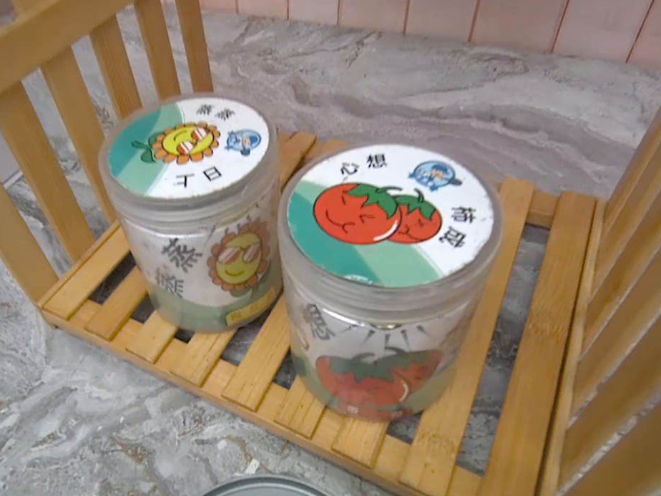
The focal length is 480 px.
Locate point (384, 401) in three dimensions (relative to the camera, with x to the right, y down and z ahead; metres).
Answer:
(0.023, 0.064, 0.211)

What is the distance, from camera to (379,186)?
0.201 m

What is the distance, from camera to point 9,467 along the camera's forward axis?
8.82 inches

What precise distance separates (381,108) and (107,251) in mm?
266

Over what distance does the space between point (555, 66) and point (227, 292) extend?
1.289 ft

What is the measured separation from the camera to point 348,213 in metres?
0.190

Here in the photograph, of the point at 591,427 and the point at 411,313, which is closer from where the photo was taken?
the point at 411,313

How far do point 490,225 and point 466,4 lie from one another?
0.424 metres

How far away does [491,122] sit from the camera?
431 mm

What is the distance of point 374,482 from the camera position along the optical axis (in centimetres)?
21.6

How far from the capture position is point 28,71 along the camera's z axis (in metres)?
0.230

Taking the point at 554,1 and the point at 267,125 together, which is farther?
the point at 554,1

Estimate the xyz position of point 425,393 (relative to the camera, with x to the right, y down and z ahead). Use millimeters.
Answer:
(41, 61, 214)

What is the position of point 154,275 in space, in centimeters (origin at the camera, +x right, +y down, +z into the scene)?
(-8.9, 1.3, 23.3)

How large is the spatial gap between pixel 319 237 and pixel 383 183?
0.124 feet

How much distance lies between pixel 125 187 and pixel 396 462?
0.543ft

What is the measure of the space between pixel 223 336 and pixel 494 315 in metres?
0.146

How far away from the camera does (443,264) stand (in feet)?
0.560

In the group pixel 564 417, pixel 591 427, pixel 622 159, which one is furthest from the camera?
pixel 622 159

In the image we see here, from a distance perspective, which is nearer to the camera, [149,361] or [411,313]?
[411,313]

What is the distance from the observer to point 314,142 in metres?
0.383

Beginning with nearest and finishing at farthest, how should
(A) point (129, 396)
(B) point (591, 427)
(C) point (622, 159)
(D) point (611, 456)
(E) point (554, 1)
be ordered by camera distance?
(D) point (611, 456) < (B) point (591, 427) < (A) point (129, 396) < (C) point (622, 159) < (E) point (554, 1)

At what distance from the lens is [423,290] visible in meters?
0.165
